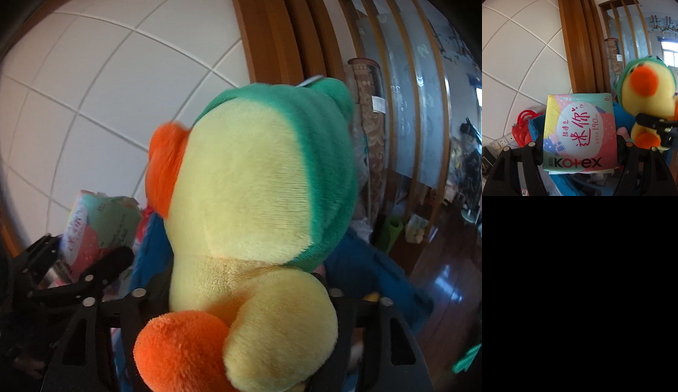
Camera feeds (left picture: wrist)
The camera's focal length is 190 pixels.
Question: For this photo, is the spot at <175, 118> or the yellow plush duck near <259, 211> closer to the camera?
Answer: The yellow plush duck near <259, 211>

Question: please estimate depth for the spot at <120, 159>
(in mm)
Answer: 634 millimeters

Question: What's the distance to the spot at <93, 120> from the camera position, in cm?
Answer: 52.5 centimeters

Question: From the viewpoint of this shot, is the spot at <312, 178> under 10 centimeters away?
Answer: Yes

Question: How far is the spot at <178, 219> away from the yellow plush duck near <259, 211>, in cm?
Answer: 4.0 centimeters

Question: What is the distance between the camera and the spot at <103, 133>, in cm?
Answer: 56.5 centimeters

